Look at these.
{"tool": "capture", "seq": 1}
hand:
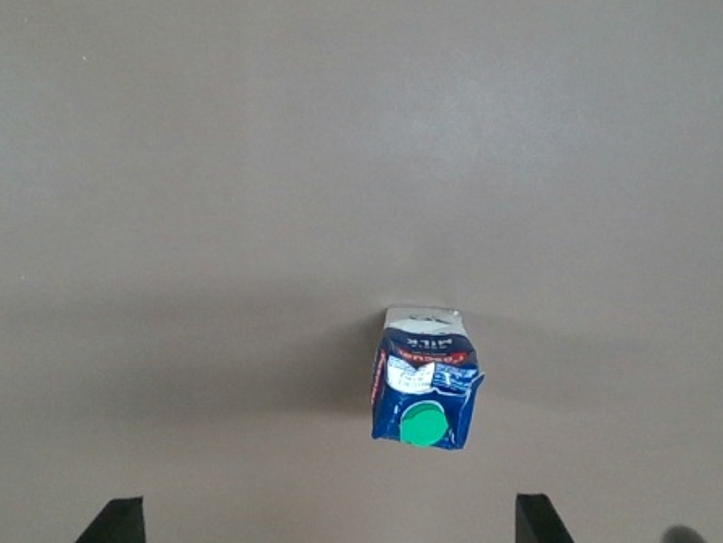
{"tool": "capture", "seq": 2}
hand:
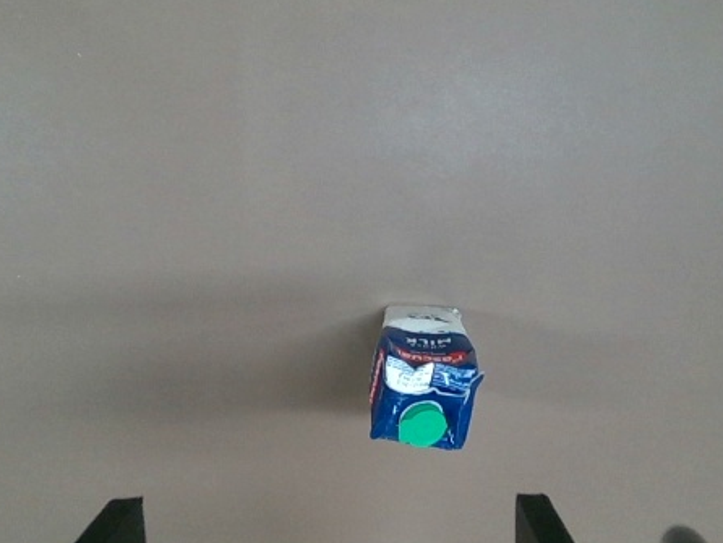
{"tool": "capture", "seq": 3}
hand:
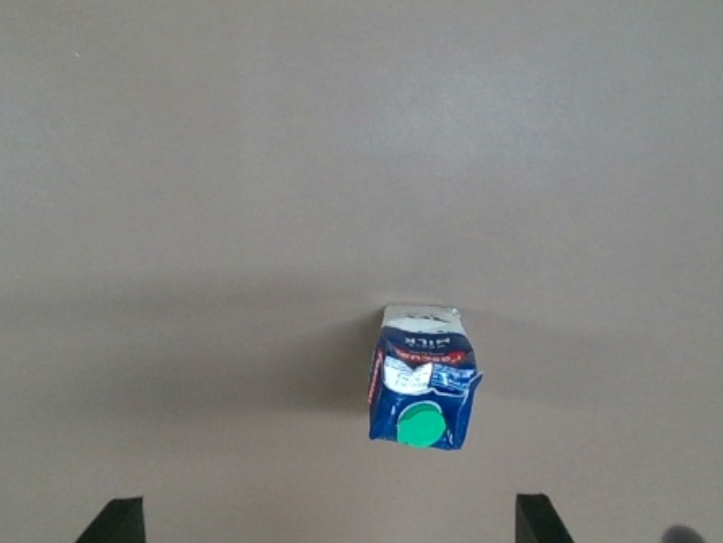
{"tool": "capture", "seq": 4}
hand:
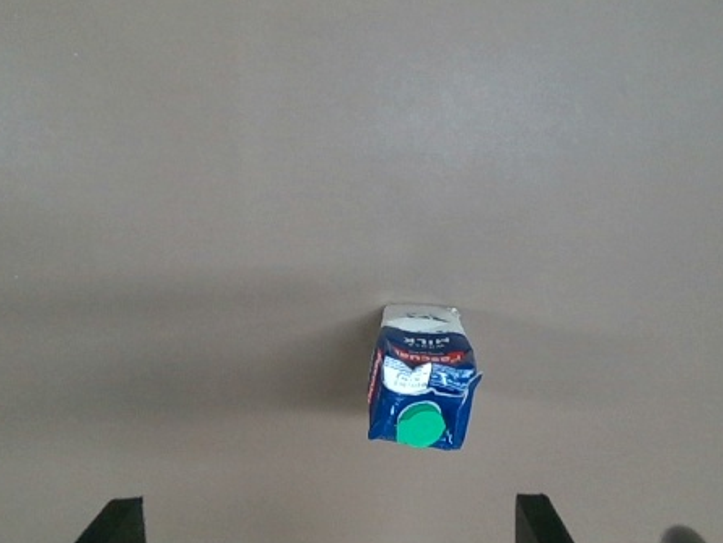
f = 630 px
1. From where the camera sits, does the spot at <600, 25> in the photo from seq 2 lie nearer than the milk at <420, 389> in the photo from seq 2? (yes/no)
no
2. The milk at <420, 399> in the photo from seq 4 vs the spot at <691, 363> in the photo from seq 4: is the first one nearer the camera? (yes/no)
yes
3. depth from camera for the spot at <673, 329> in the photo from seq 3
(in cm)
Depth: 62.2 centimetres.
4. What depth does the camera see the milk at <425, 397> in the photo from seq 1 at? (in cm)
Its depth is about 43.1 centimetres.
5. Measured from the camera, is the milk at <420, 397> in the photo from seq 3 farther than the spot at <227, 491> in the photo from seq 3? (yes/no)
no
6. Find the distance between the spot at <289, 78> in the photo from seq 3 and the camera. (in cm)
Looks like 59.6 centimetres.
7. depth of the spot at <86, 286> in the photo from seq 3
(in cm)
It's roughly 62.6 centimetres from the lens.
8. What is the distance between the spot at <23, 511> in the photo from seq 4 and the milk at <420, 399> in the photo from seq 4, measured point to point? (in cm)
I'd say 49.0 centimetres.
